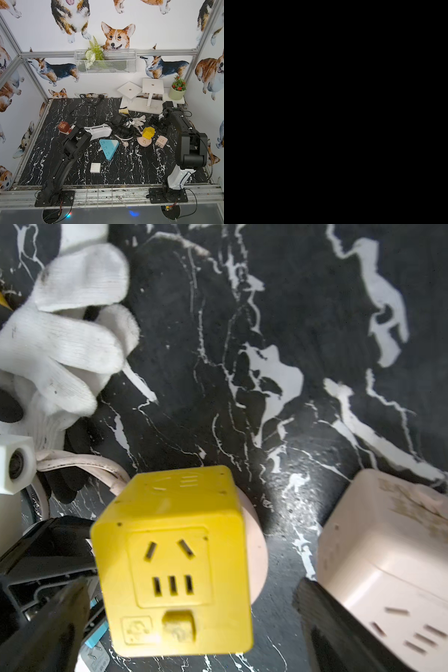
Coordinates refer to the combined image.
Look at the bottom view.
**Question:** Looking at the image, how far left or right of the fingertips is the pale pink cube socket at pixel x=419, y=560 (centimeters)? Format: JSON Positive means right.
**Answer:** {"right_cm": 8.0}

